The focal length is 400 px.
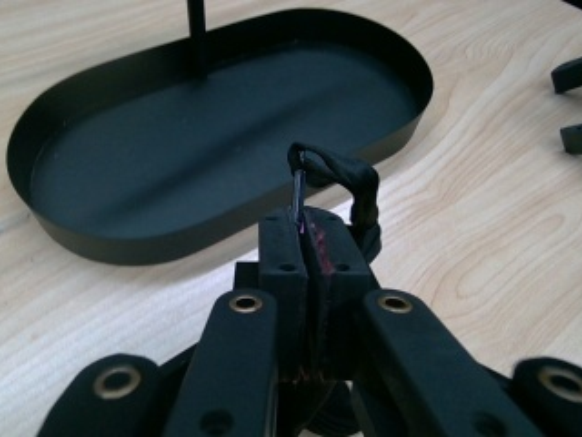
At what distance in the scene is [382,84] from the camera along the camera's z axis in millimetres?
332

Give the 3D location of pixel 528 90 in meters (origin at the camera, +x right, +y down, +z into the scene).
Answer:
(0.201, -0.109, 0.351)

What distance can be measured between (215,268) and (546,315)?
0.605 ft

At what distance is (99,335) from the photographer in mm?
190

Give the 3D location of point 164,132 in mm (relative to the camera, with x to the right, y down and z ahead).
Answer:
(-89, -61, 271)

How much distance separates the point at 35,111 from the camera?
0.236 m

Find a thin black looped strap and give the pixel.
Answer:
(346, 173)

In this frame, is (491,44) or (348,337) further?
(491,44)

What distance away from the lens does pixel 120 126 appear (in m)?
0.269

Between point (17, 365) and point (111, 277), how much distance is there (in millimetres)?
59

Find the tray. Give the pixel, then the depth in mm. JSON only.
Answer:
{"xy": [100, 244], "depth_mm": 195}

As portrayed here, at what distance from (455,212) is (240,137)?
15.1 cm

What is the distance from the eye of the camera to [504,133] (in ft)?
1.029

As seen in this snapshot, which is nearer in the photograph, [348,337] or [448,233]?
[348,337]

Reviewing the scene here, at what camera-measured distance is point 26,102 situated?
0.277 metres

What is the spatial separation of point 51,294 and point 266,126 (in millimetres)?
176

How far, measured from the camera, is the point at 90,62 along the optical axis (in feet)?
1.021

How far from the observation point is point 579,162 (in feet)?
0.998

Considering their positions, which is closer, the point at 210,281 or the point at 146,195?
the point at 210,281
